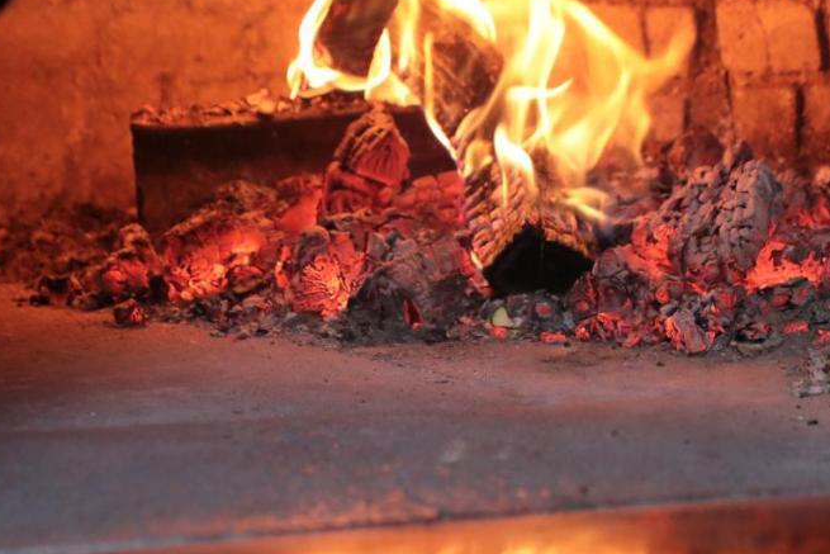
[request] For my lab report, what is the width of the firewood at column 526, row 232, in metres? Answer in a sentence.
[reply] The firewood at column 526, row 232 measures 0.09 m across.
